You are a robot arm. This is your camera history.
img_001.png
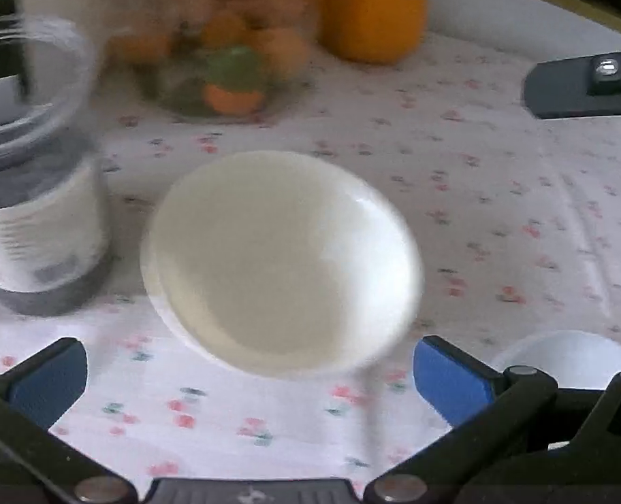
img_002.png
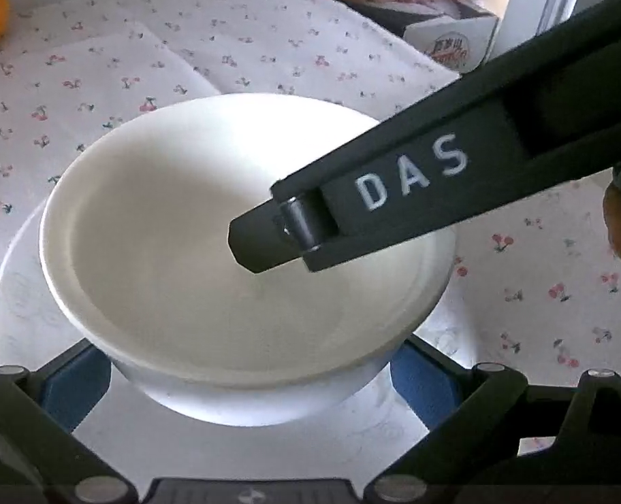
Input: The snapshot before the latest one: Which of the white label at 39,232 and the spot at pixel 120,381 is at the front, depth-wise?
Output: the white label at 39,232
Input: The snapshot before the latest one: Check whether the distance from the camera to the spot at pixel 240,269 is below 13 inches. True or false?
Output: true
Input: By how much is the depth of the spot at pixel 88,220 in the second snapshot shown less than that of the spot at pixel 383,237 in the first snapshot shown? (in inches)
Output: 4.1 inches
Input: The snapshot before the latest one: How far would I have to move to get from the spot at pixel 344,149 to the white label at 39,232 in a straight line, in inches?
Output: about 8.2 inches
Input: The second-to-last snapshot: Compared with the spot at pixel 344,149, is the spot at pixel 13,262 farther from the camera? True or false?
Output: false
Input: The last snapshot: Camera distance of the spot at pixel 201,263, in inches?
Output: about 6.2 inches
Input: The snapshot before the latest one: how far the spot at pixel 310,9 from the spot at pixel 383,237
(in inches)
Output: about 6.9 inches
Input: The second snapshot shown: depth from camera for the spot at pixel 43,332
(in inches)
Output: about 6.3 inches
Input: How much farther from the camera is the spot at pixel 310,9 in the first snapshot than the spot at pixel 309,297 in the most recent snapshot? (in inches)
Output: 6.4 inches
